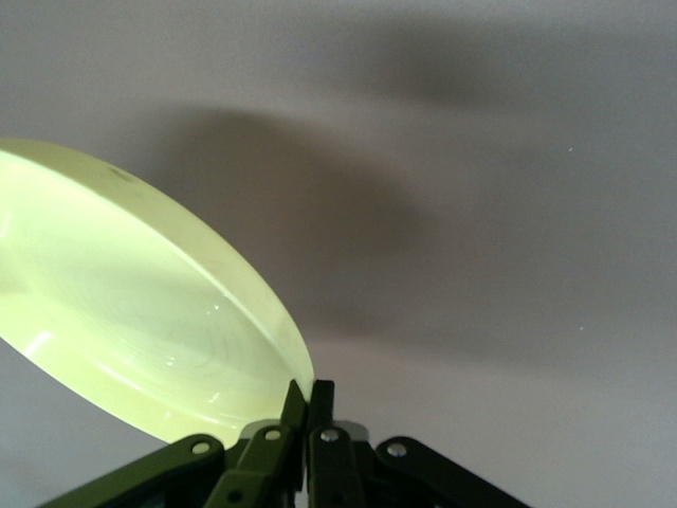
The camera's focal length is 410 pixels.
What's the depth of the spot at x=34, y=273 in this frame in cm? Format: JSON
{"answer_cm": 17.2}
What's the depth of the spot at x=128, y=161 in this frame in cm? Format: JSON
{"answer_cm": 27.7}
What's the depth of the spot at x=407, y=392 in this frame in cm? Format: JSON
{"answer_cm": 35.0}
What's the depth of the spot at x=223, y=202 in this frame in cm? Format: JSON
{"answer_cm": 28.2}
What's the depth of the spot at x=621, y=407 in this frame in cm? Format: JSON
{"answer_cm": 32.4}
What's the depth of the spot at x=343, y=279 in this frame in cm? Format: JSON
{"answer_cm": 29.9}
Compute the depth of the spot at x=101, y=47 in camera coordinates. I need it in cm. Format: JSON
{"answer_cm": 24.0}
